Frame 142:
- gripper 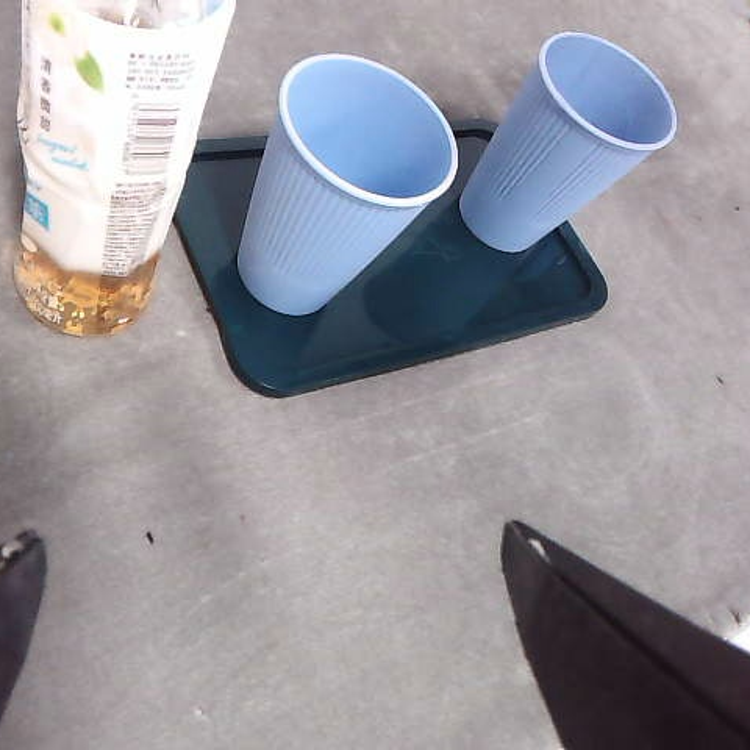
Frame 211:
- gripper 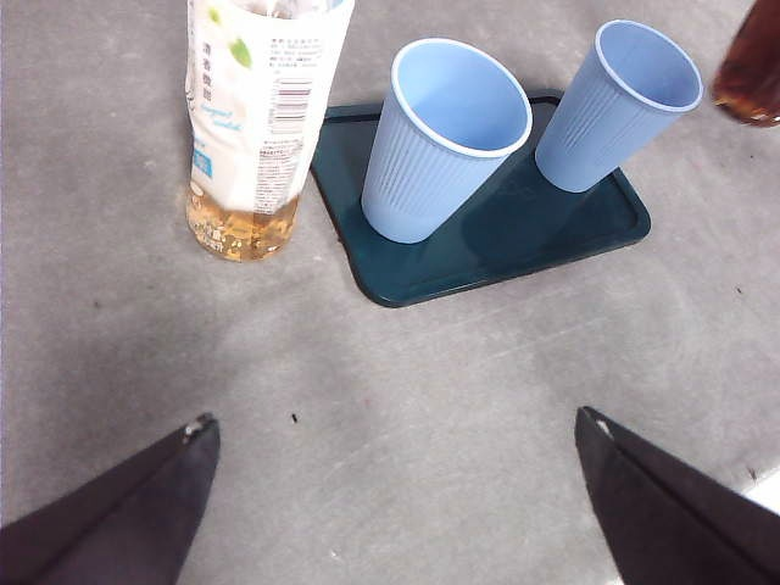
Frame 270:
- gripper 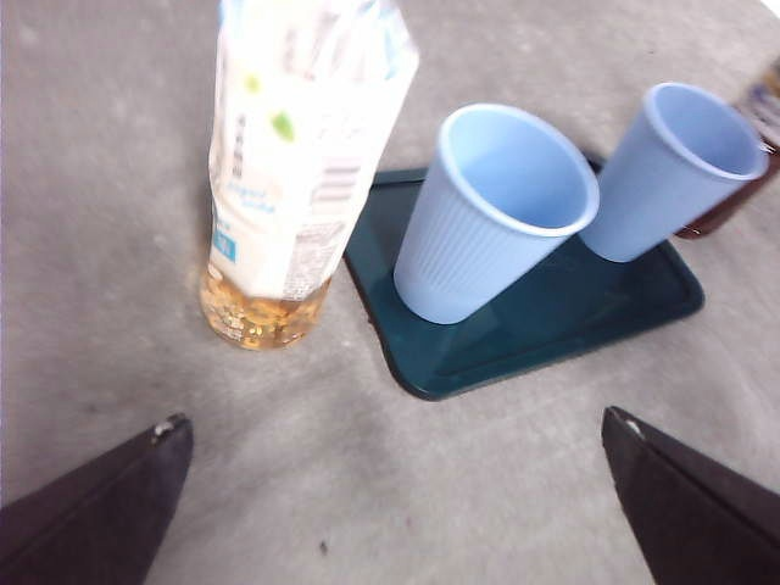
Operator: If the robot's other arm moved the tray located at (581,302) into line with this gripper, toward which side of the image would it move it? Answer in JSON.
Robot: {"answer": "left"}
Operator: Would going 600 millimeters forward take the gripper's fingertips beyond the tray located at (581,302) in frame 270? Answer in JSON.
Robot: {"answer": true}
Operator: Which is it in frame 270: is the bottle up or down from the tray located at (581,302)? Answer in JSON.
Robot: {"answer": "up"}
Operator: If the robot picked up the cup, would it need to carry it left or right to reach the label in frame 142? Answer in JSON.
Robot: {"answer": "left"}
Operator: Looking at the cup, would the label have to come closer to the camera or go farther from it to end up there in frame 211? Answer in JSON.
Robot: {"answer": "farther"}
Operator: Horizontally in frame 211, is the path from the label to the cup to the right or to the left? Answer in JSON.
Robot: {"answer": "right"}
